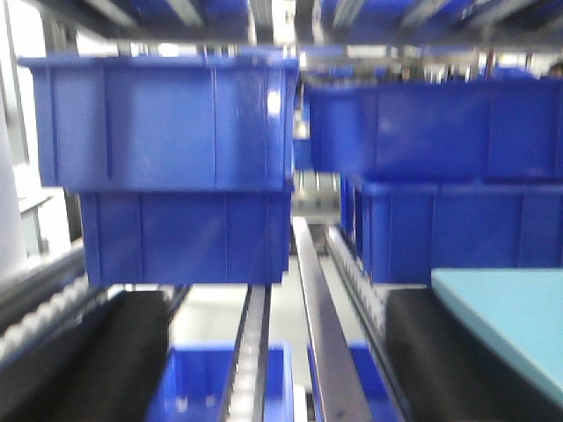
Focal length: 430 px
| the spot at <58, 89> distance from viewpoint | 56.5 cm. |
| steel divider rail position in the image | <320, 335> |
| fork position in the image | No fork visible. |
